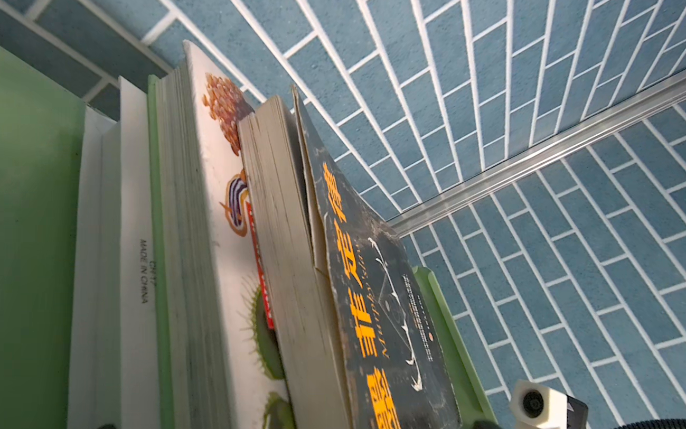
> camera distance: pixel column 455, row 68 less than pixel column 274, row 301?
No.
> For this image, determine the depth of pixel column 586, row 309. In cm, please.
63 centimetres or so.
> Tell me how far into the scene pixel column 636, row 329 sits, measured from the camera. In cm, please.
60 centimetres from the camera.
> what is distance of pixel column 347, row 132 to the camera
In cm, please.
It's about 47 centimetres away.
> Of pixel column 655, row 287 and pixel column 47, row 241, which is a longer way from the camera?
Pixel column 655, row 287 is farther.
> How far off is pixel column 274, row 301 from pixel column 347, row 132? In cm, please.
Somewhere around 37 centimetres.
